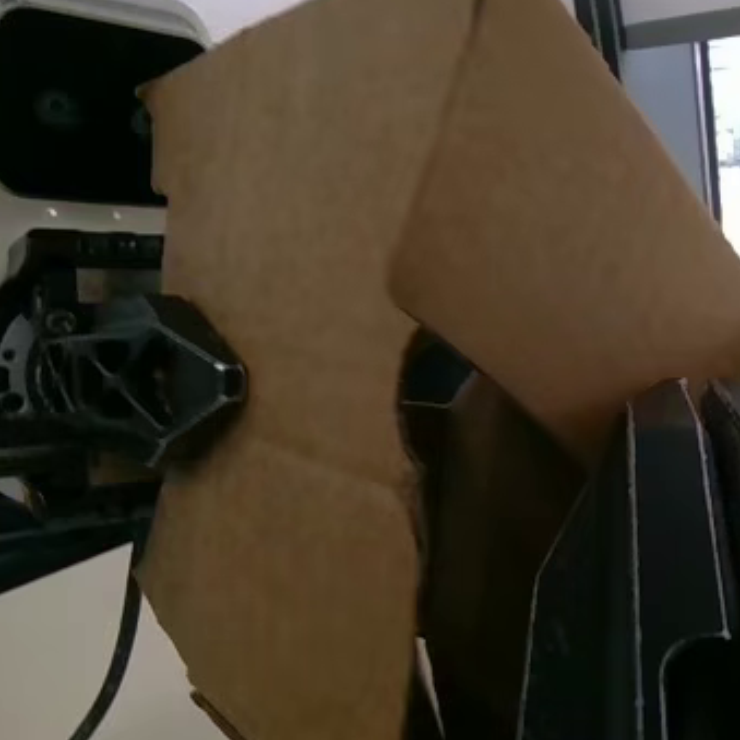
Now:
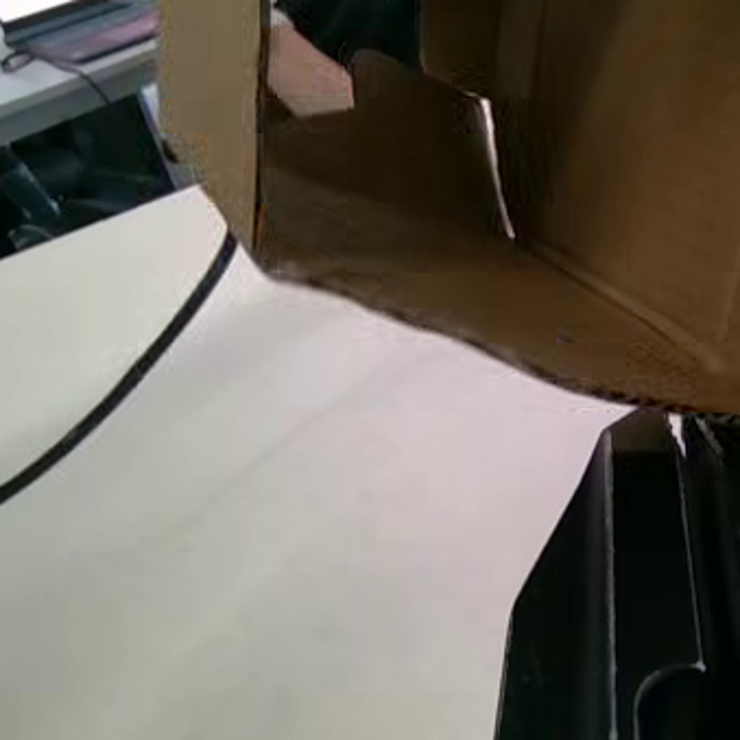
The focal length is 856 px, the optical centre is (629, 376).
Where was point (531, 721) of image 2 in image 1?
on the gripper
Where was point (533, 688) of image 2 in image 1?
on the gripper
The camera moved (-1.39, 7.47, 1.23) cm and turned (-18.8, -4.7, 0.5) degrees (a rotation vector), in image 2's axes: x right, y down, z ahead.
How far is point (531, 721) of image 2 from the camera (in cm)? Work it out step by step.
In image 1: it moves with the camera, so can't triangulate
Depth by eye ≈ 6.0 cm
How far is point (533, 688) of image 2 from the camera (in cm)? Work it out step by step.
In image 1: it moves with the camera, so can't triangulate
Depth by eye ≈ 6.1 cm
